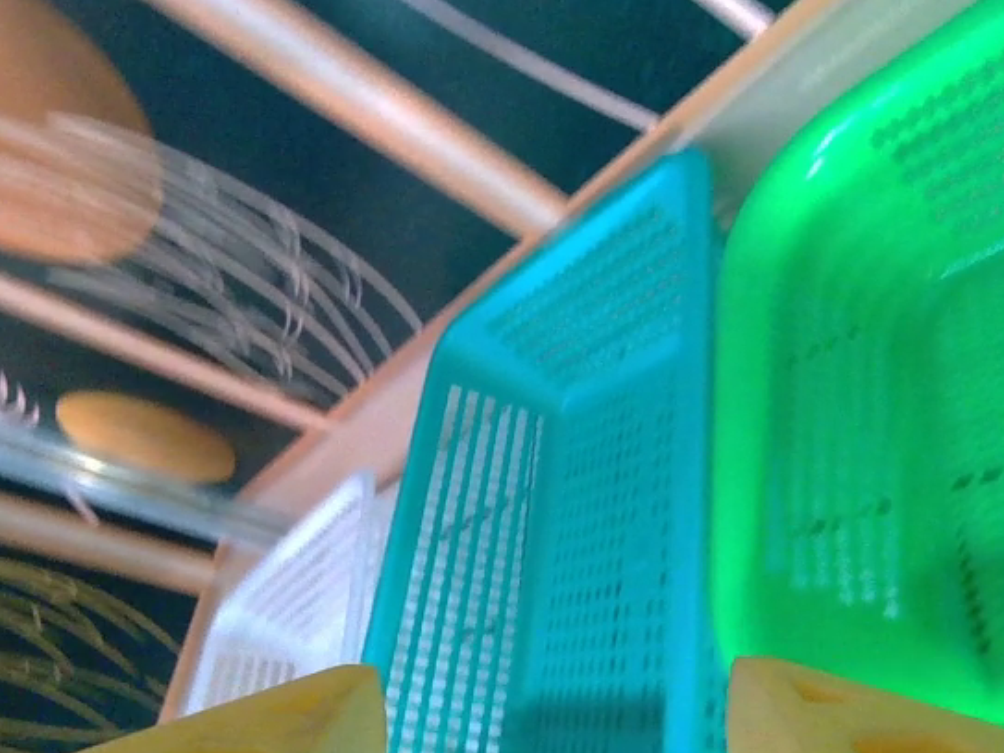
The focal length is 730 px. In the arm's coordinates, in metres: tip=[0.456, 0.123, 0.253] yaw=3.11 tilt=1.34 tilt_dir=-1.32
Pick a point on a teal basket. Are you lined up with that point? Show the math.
Teal basket: pixel (542, 652)
Going straight down, the gripper lands: right of the picture
Gap right in the picture ≈ -0.270 m
Gap up in the picture ≈ 0.175 m
Picture right, in the arm's axes = (cos(yaw), sin(yaw)) = (cos(3.11), sin(3.11)) = (-1.000, 0.032)
Picture up, in the arm's axes = (-sin(yaw), cos(yaw)) = (-0.032, -1.000)
Move = gap right × picture right + gap up × picture up = -0.270 × (-1.000, 0.032) + 0.175 × (-0.032, -1.000) = (0.264, -0.184) m
Goal = tip + move = (0.456, 0.123) + (0.264, -0.184) = (0.720, -0.061) m
Distance to move = √(0.264² + (-0.184)²) = 0.322 m
Lined up (within 0.02 m)? 0.322 ≥ 0.02, so no
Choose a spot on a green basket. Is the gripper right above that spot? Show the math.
Green basket: pixel (919, 398)
Going straight down, the gripper lands: right of the picture
Gap right in the picture ≈ 0.001 m
Gap up in the picture ≈ 0.188 m
Picture right, in the arm's axes = (cos(yaw), sin(yaw)) = (cos(3.11), sin(3.11)) = (-1.000, 0.032)
Picture up, in the arm's axes = (-sin(yaw), cos(yaw)) = (-0.032, -1.000)
Move = gap right × picture right + gap up × picture up = 0.001 × (-1.000, 0.032) + 0.188 × (-0.032, -1.000) = (-0.007, -0.188) m
Goal = tip + move = (0.456, 0.123) + (-0.007, -0.188) = (0.449, -0.065) m
Distance to move = √((-0.007)² + (-0.188)²) = 0.188 m
Lined up (within 0.02 m)? 0.188 ≥ 0.02, so no
